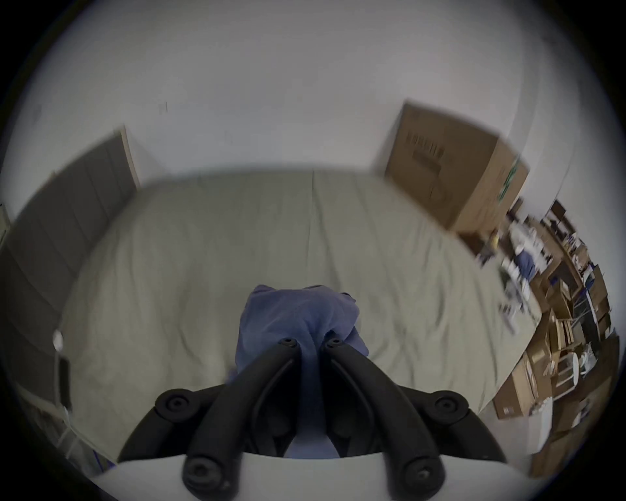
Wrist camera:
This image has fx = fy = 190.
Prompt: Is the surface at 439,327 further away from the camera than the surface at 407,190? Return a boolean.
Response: false

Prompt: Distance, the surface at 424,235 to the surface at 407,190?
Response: 41.2 centimetres

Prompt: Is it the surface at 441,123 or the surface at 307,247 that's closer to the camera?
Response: the surface at 307,247

